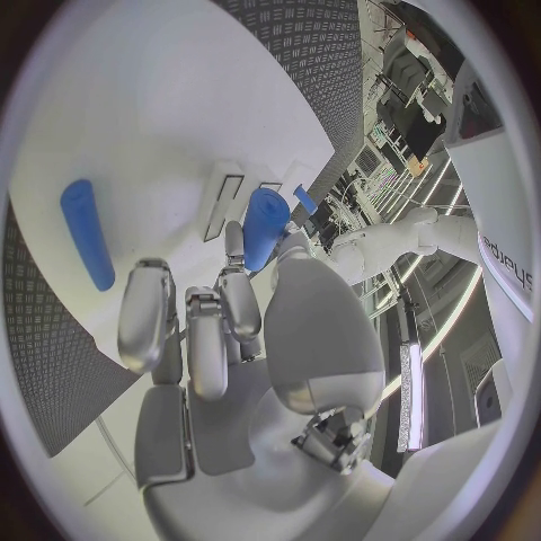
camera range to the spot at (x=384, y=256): 0.31m
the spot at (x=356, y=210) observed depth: 0.69m
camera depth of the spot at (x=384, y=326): 2.30m
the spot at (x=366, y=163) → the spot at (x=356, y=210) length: 1.75m
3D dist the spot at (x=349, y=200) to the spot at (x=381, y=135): 2.72m
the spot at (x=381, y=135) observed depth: 1.91m
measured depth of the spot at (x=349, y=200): 0.68m
